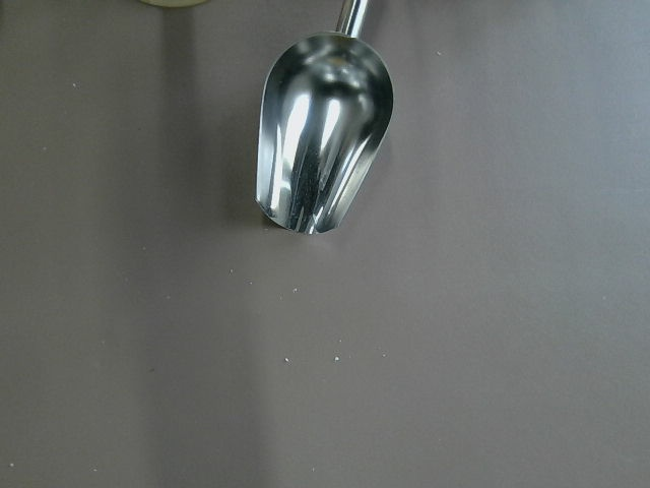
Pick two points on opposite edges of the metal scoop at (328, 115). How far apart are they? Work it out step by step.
Real size ≈ 9.5 cm
Edges: (261, 107), (388, 123)
Apparent size = √((388 − 261)² + (123 − 107)²) = 128 px
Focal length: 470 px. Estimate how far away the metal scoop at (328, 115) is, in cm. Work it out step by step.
Distance = focal length × real size / apparent size = 470 × 9.5 / 128 = 34.9 cm
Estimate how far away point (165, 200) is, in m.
0.380
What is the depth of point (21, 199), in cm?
37.9
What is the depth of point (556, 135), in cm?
38.8
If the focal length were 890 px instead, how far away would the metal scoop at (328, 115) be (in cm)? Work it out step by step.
Distance = focal length × real size / apparent size = 890 × 9.5 / 128 = 66.1 cm
